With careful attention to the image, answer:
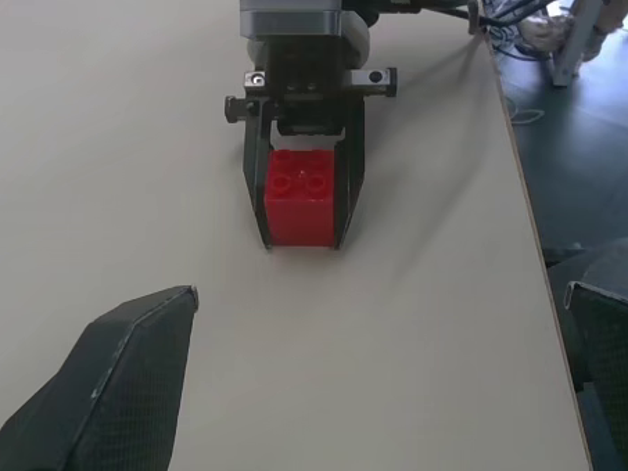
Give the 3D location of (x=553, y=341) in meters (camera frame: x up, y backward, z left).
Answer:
(-0.047, -0.235, -0.105)

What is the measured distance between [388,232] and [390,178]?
37mm

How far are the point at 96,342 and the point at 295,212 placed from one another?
0.184m

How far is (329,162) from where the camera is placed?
0.256 meters

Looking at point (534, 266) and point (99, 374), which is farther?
point (534, 266)

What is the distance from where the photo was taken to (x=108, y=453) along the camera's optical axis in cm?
6.2

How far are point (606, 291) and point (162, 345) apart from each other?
75mm

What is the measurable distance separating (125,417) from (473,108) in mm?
301

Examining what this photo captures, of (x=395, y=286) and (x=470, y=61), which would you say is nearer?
(x=395, y=286)

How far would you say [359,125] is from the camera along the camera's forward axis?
0.265m

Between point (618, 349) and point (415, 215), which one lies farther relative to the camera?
point (415, 215)

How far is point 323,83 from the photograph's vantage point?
252 mm

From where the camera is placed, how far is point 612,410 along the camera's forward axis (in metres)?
0.085

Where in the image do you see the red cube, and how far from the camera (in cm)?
[300, 196], 24.9 cm

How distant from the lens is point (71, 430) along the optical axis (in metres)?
0.058

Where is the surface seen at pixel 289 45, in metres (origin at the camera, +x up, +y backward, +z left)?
(0.085, -0.249, 0.011)

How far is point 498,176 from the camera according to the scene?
0.293m

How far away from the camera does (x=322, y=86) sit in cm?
25.3
